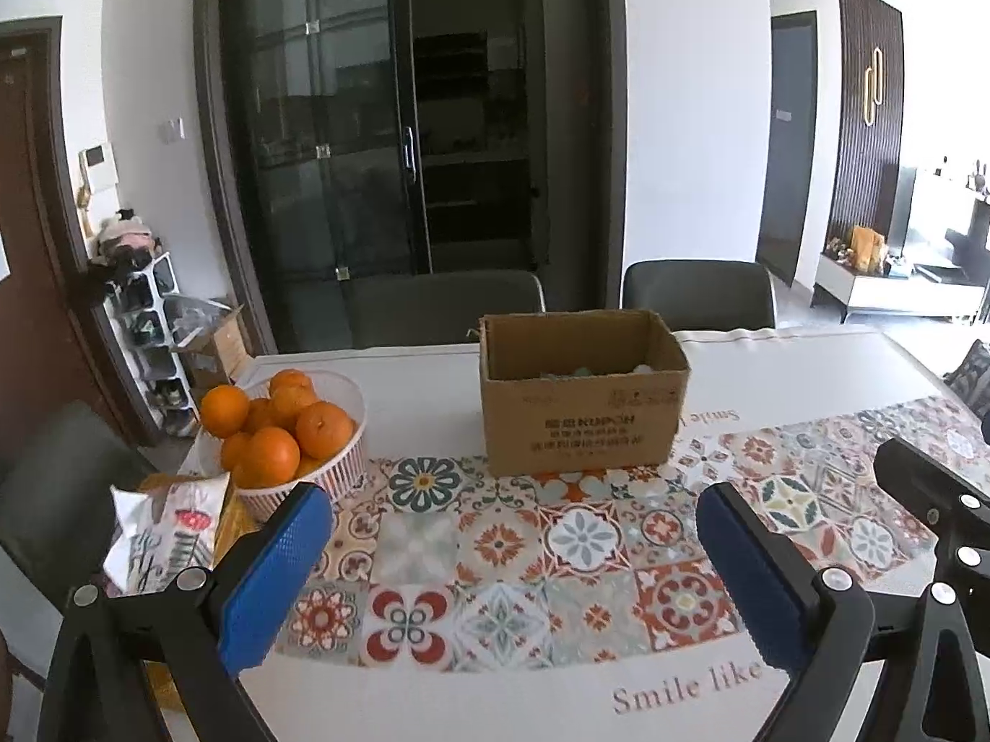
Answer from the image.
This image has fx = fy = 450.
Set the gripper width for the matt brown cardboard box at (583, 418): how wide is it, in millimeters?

229 mm

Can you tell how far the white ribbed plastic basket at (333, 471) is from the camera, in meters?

0.483 m

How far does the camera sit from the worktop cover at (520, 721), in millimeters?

288 mm

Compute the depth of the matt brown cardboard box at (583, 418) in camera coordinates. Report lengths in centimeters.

49.1 cm

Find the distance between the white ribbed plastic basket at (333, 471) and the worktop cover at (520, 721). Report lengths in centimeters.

34.2 cm

